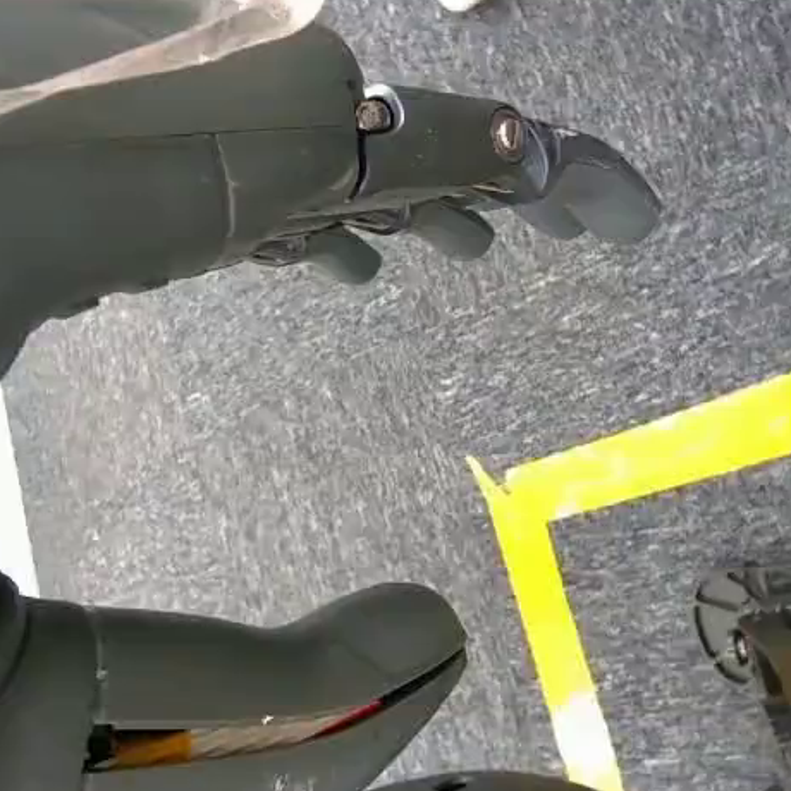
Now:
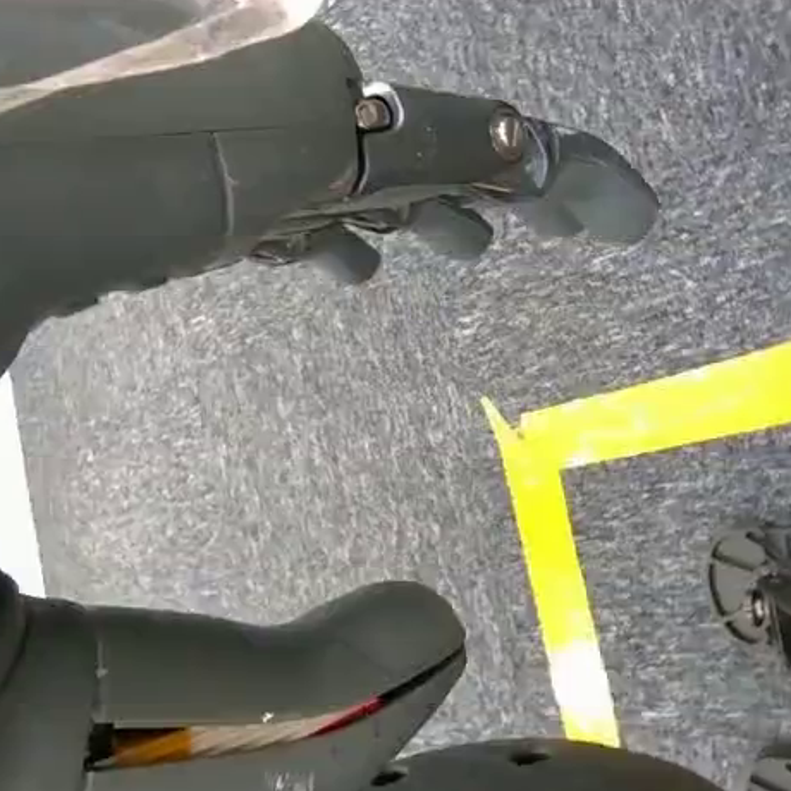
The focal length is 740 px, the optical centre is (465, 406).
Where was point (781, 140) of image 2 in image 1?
[726, 195]
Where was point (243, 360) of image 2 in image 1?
[238, 432]
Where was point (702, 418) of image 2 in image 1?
[676, 464]
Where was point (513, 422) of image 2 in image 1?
[498, 478]
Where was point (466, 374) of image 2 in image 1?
[451, 434]
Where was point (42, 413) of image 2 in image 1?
[48, 495]
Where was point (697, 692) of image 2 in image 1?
[695, 736]
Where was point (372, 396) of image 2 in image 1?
[362, 460]
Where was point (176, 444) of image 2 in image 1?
[178, 519]
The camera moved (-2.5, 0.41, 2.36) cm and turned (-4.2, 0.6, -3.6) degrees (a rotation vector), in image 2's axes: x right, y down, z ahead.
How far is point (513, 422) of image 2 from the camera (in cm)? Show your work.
Match in image 1: (498, 478)
Lens distortion: small
Without the rotation = (498, 478) rotated by (4.2, -0.6, 3.6) degrees = (487, 425)
Parallax in x = 487 - 513 = -26 px
Pixels from centre = 487 - 465 = 22 px
Depth = (focal length · move right - pixels from centre · move ahead) / parallax = (740 · (-2.5) - 22 · 2.36) / (-26) = (-1850 - 51.92) / (-26) = -1901.92 / (-26) = 73.2 cm
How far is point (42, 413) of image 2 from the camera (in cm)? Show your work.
Match in image 1: (48, 495)
Lens distortion: small
Without the rotation = (48, 495) rotated by (4.2, -0.6, 3.6) degrees = (37, 414)
Parallax in x = 37 - 42 = -5 px, too small to triangulate
Estimated depth ≈ 133.1 cm
